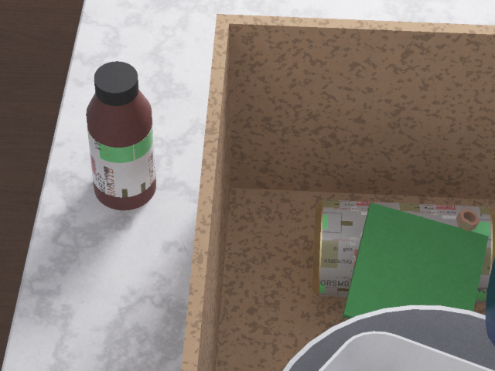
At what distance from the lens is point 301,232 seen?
120.0cm

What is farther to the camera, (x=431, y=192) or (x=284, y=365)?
(x=431, y=192)

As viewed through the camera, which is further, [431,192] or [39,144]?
[39,144]

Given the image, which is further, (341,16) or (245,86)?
(341,16)

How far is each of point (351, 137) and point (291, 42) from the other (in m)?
0.101

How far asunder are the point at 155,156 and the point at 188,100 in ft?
0.203

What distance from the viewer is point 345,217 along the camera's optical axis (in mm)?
1124

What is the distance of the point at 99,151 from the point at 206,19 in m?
0.214

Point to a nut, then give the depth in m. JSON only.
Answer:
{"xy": [469, 216], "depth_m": 1.114}

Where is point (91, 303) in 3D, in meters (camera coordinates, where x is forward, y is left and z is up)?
(1.163, 0.108, -0.082)

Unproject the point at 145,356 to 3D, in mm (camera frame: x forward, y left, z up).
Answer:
(1134, 69, -116)

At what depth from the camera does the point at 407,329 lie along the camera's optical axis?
1.030 m

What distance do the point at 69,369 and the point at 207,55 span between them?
308 mm

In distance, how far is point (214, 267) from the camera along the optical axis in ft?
3.469

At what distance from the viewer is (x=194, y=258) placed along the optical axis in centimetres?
97.4

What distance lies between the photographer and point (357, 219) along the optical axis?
44.20 inches

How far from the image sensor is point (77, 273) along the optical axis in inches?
46.43

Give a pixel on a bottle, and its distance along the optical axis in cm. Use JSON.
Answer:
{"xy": [121, 138], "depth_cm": 115.7}

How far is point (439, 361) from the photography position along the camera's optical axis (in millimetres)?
983
